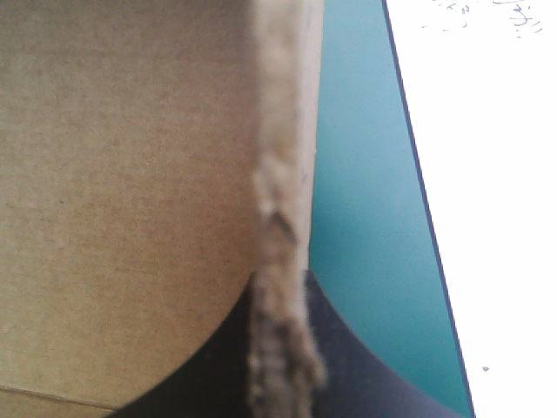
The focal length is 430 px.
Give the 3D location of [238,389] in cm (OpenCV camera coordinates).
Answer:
(-0.6, 3.1, 6.6)

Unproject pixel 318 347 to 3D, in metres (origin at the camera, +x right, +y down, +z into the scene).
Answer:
(0.008, 0.030, 0.081)

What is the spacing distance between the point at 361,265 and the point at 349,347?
143 mm

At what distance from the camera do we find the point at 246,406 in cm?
6.1

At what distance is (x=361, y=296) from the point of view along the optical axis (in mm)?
221

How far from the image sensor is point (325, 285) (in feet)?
0.723

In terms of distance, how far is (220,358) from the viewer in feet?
0.250

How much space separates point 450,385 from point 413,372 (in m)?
0.020

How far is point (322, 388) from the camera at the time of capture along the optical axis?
6.7cm

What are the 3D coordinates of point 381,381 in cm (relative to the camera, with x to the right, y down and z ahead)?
(1.7, 3.1, 6.9)

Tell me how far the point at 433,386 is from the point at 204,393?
197mm

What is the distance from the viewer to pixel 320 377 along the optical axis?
0.233 ft

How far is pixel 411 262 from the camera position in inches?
8.68

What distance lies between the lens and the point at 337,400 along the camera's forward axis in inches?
2.50

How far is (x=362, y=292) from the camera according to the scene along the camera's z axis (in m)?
0.221
